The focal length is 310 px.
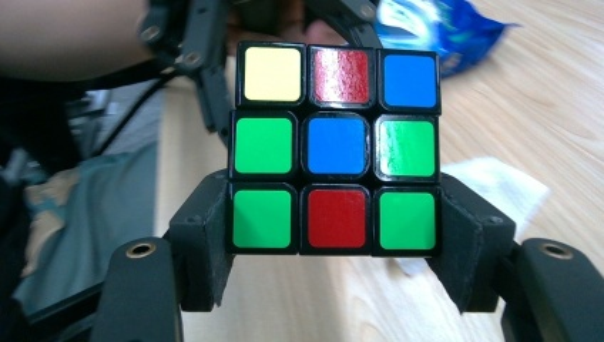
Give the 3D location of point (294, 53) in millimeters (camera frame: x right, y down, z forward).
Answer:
(-2, -32, 86)

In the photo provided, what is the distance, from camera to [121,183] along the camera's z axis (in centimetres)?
33.1

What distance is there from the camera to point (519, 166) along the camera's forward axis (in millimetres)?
236

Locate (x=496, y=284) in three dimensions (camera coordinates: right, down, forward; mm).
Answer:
(45, 26, 71)

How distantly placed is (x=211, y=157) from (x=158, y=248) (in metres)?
0.223

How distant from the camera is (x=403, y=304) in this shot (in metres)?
0.184

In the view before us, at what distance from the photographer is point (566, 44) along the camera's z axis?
324mm

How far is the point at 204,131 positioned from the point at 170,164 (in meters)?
0.046

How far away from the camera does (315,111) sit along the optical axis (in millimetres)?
87

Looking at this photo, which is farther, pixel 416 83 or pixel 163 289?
pixel 416 83

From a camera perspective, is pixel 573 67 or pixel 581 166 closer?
pixel 581 166

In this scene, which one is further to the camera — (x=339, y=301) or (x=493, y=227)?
(x=339, y=301)

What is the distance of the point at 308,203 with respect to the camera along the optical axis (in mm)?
84

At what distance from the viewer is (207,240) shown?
6.8 centimetres

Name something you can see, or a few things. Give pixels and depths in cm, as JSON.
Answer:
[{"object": "cube", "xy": [335, 150], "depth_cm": 8.6}]

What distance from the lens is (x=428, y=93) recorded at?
3.46 inches

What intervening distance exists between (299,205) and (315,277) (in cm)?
13.0
